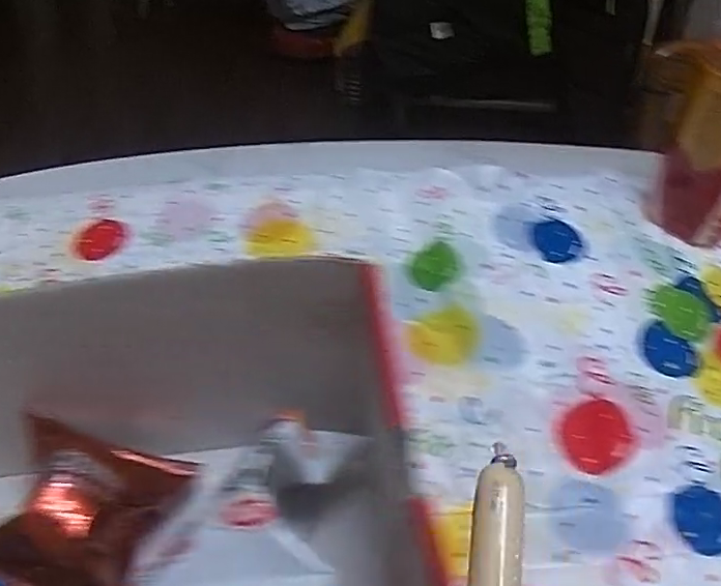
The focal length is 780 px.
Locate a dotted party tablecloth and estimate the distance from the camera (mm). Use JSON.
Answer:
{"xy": [613, 320], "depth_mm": 456}

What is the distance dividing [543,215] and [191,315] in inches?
11.80

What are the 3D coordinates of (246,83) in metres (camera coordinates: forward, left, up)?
(2.392, 0.375, 0.672)

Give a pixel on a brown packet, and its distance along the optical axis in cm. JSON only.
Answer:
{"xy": [80, 511], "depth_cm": 28.5}

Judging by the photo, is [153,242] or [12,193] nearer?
[153,242]

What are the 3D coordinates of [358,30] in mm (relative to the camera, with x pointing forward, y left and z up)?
(1987, 24, 703)

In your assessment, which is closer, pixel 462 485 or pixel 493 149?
pixel 462 485

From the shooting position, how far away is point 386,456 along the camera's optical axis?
29.0cm

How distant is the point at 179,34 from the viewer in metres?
2.770

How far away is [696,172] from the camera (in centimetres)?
49.4

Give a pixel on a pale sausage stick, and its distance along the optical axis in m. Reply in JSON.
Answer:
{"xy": [489, 568], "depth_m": 0.143}

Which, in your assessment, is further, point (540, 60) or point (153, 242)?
point (540, 60)

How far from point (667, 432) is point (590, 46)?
5.405 feet

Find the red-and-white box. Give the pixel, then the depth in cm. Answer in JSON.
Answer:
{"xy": [344, 320], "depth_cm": 33.5}

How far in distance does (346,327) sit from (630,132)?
1.807 m

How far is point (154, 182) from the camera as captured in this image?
1.879 ft

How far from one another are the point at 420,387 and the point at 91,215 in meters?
0.286

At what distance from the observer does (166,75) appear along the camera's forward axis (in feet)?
8.116

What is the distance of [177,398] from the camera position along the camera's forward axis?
35.1 centimetres

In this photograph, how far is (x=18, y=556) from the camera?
0.909 ft

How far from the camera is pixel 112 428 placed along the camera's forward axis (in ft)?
1.161
